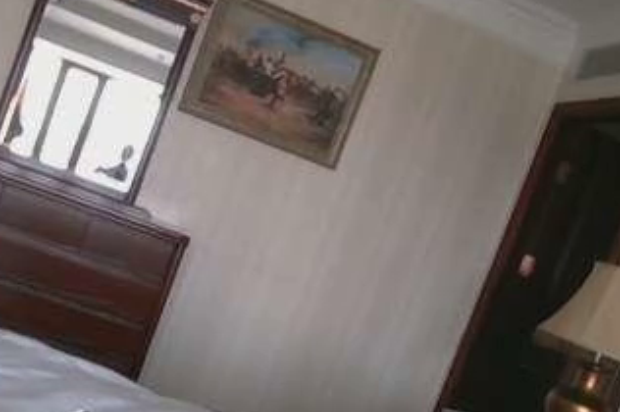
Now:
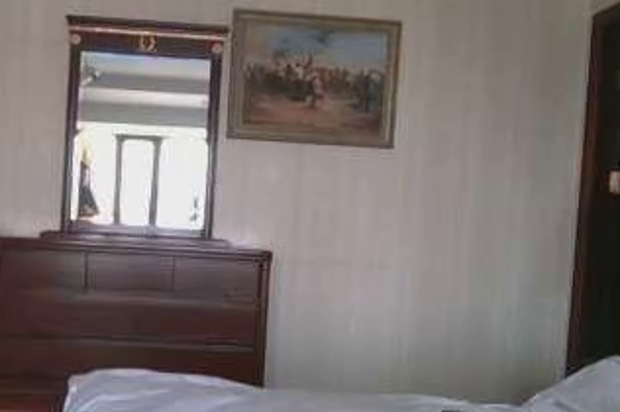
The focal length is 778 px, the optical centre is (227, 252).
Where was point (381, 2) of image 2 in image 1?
[366, 25]
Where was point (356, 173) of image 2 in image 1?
[292, 183]
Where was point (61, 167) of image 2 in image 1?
[2, 88]
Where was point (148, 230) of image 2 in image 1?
[70, 176]
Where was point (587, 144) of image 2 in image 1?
[512, 222]
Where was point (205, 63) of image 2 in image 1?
[178, 27]
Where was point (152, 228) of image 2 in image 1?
[74, 175]
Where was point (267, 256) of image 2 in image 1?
[185, 240]
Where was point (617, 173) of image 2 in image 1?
[530, 257]
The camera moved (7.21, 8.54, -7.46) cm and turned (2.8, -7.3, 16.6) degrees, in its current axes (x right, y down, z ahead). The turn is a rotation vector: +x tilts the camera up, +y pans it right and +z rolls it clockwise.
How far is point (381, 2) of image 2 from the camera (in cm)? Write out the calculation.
Same point in image 1: (366, 25)
Lens distortion: small
Without the rotation = (366, 25) rotated by (-2.8, 7.3, -16.6) degrees = (400, 15)
Parallax in x = 400 − 381 = 19 px
Pixels from centre = 400 − 227 = 173 px
Depth = (focal length × move right − pixels from centre × move ahead) ÷ parallax = (778 × 7.21 − 173 × (-7.46)) ÷ 19 = (5609.38 − (-1290.58)) ÷ 19 = 6899.96 ÷ 19 = 363.2 cm
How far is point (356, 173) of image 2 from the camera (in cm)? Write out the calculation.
Same point in image 1: (292, 183)
Lens distortion: small
Without the rotation = (292, 183) rotated by (-2.8, 7.3, -16.6) degrees = (374, 190)
Parallax in x = 374 − 356 = 18 px
Pixels from centre = 374 − 227 = 147 px
Depth = (focal length × move right − pixels from centre × move ahead) ÷ parallax = (778 × 7.21 − 147 × (-7.46)) ÷ 18 = (5609.38 − (-1096.62)) ÷ 18 = 6706 ÷ 18 = 372.6 cm
